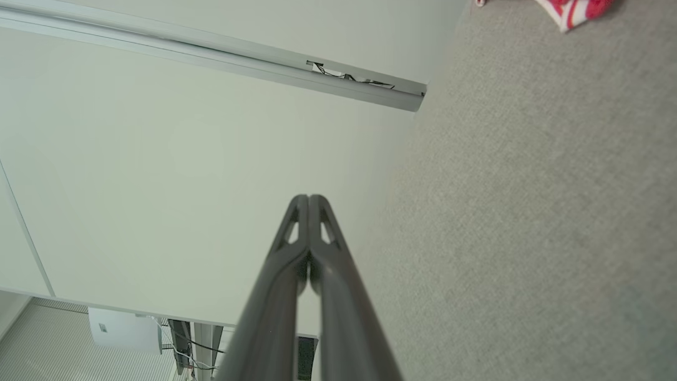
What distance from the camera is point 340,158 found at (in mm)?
772

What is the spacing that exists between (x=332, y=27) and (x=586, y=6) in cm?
50.3

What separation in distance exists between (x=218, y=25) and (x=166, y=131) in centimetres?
28.6

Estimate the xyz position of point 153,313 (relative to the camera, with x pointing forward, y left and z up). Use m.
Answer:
(1.158, 0.737, -0.490)

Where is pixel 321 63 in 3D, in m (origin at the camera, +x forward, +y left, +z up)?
(0.632, 0.035, 0.263)

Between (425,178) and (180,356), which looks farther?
(180,356)

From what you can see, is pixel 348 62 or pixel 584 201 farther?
pixel 348 62

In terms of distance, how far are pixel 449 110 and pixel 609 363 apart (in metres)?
0.23

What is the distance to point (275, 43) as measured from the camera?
602 millimetres

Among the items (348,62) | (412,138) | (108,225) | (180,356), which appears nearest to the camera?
(412,138)

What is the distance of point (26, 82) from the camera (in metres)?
0.61

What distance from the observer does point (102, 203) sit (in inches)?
32.49

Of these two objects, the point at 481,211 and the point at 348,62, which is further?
the point at 348,62

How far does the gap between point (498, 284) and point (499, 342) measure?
0.03m

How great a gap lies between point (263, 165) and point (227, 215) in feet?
0.70

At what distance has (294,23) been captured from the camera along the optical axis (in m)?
0.58

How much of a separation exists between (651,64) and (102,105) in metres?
0.87

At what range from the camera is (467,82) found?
284mm

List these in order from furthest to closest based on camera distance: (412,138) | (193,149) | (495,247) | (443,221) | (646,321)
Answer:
(193,149) → (412,138) → (443,221) → (495,247) → (646,321)

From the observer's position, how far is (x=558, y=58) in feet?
0.61

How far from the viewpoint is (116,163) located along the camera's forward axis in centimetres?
74.9

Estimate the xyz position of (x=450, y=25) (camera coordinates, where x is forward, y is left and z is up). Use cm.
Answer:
(60.2, -21.6, 32.0)

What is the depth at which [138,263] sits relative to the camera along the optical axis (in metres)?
0.98
